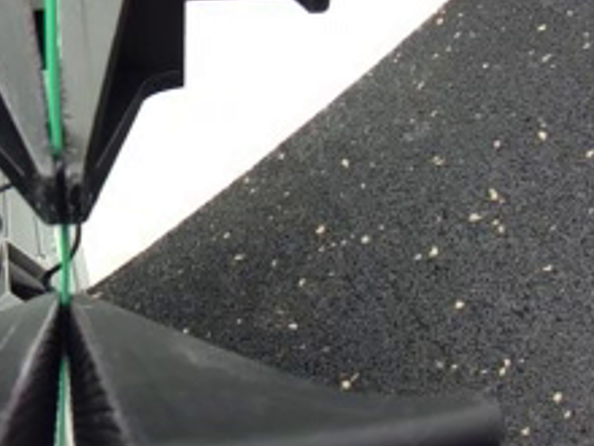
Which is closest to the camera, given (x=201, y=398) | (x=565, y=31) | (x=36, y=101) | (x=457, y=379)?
(x=201, y=398)

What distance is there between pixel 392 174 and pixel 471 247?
83mm

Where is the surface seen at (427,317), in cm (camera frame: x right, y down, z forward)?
(7.7, 5.4, 34.6)

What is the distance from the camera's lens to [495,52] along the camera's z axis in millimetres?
418

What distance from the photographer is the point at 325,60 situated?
0.524 metres

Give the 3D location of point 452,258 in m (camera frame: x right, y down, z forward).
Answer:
(0.094, 0.022, 0.359)

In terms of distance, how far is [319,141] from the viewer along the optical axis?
461 millimetres

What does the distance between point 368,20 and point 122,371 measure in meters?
0.503

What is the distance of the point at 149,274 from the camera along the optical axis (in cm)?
47.1

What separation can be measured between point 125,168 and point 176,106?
8.1 centimetres

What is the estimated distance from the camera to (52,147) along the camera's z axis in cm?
8.1

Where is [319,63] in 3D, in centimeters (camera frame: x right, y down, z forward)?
(2.4, -13.5, 52.5)

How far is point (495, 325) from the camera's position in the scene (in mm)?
323

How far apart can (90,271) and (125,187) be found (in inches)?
3.65

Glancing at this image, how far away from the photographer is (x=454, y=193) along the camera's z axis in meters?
0.380

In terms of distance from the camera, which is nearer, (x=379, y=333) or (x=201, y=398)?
(x=201, y=398)

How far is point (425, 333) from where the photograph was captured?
13.42 inches

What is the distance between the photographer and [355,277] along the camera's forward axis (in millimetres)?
385

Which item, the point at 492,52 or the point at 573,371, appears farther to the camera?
the point at 492,52

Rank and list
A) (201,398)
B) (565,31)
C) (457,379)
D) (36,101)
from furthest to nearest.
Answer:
1. (565,31)
2. (457,379)
3. (36,101)
4. (201,398)

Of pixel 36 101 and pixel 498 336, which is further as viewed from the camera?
pixel 498 336

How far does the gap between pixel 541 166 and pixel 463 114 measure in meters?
0.073

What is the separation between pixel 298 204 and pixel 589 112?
21.3 centimetres
